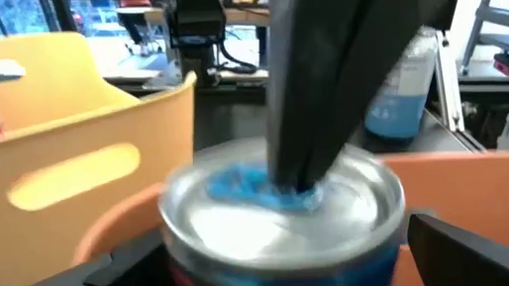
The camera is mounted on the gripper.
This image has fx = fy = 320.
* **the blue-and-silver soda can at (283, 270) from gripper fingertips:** 4.9 cm
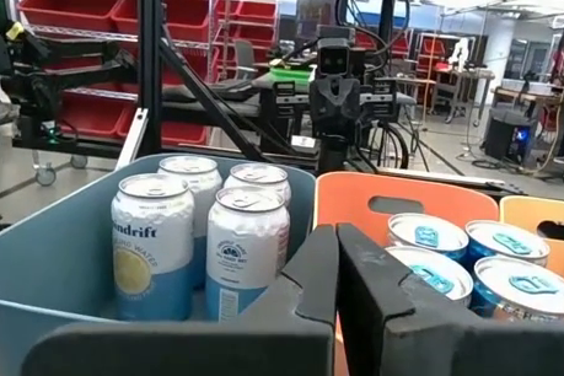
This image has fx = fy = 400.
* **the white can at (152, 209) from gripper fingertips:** 23.7 cm
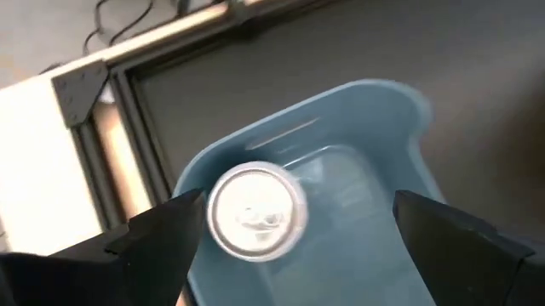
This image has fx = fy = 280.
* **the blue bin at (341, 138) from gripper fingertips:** 18.9 cm
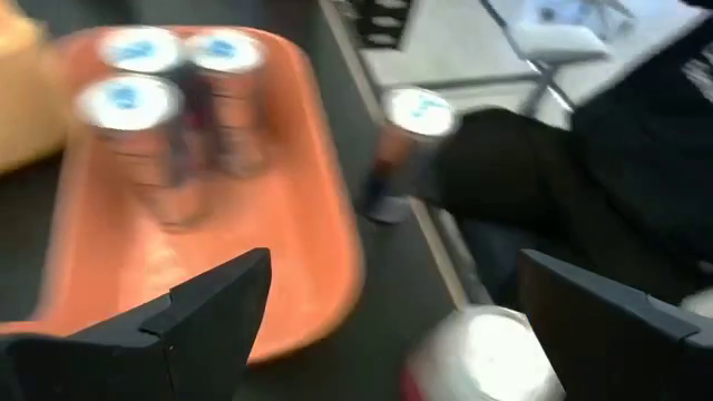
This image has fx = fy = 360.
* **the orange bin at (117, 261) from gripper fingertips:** 28.1 cm
